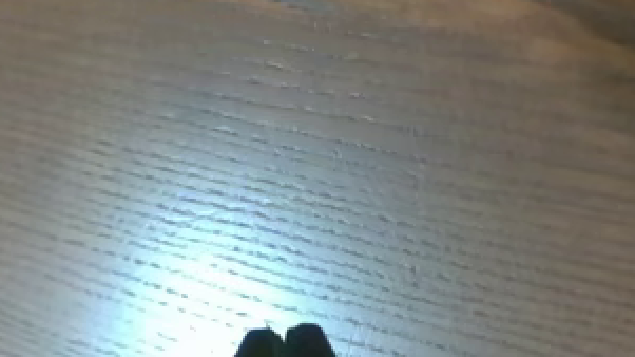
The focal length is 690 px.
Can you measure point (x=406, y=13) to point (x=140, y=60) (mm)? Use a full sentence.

From point (x=406, y=13) to point (x=140, y=60) it is 79 millimetres.

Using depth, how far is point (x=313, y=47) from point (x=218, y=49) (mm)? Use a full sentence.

The 3D distance between point (x=313, y=47) and point (x=218, y=49) comes to 28 millimetres.

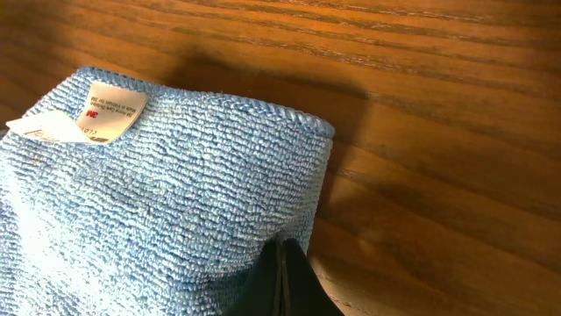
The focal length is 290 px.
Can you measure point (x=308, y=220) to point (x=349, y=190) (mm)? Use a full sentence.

From point (x=308, y=220) to point (x=349, y=190) it is 20 millimetres.

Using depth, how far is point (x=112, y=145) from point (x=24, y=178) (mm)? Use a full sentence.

The 3D distance between point (x=112, y=145) and point (x=24, y=178) comes to 31 millimetres.

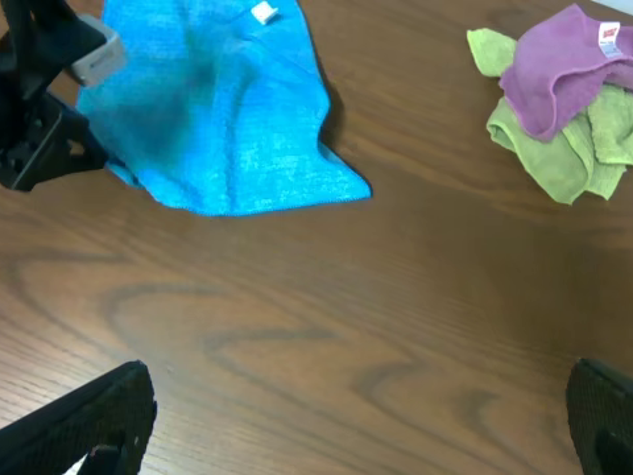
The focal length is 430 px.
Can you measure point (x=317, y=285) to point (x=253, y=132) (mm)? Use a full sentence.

From point (x=317, y=285) to point (x=253, y=132) it is 171 millimetres.

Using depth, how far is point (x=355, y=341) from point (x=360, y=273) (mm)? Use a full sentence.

The 3D distance between point (x=355, y=341) and point (x=360, y=273) comes to 63 millimetres.

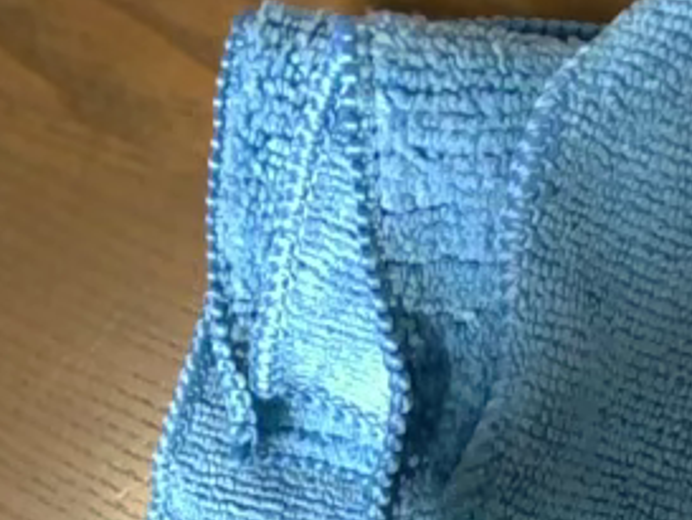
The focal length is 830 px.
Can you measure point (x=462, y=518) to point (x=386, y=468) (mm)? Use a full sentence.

From point (x=462, y=518) to point (x=386, y=468) it is 12 millimetres.

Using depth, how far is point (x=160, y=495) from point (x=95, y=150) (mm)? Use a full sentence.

The 3D distance between point (x=160, y=495) and point (x=95, y=150) comes to 71 millimetres.

